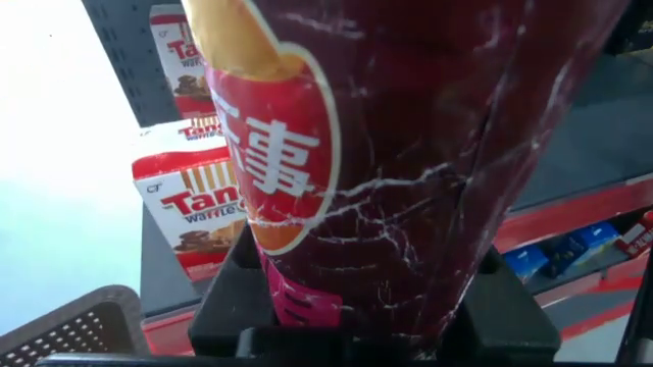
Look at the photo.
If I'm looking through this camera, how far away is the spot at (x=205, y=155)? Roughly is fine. 20 cm
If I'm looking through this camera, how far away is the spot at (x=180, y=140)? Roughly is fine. 21 cm
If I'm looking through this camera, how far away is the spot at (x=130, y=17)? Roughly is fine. 36 cm
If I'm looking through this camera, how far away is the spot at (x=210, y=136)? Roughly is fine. 21 cm
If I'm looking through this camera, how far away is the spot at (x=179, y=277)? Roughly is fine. 29 cm
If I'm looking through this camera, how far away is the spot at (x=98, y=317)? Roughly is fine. 33 cm
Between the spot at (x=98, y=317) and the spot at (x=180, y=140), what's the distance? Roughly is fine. 24 cm
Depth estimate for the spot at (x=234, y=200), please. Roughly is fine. 23 cm
